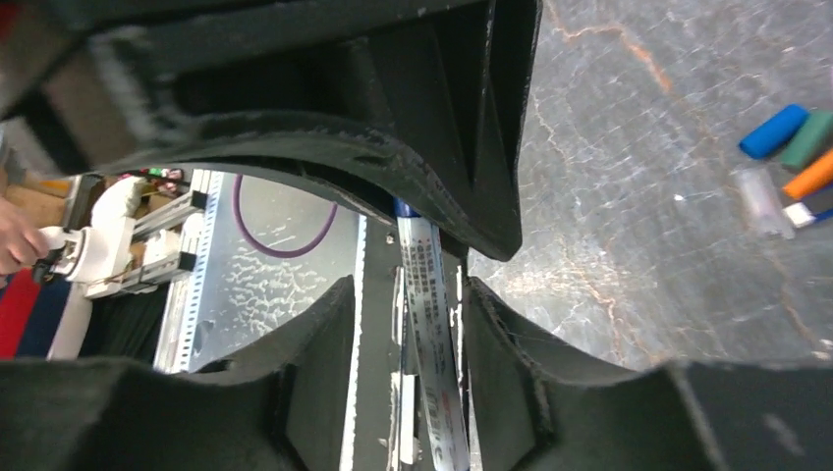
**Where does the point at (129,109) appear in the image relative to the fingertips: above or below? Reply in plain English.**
In the image, the point at (129,109) is above the fingertips.

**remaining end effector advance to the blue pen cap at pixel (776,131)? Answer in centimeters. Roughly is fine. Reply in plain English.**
Close to 12cm.

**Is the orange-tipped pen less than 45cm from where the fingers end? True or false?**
true

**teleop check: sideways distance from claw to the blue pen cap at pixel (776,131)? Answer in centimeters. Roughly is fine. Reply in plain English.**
That's 21cm right.

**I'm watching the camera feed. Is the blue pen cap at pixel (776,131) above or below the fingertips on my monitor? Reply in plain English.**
The blue pen cap at pixel (776,131) appears above the fingertips in the image.

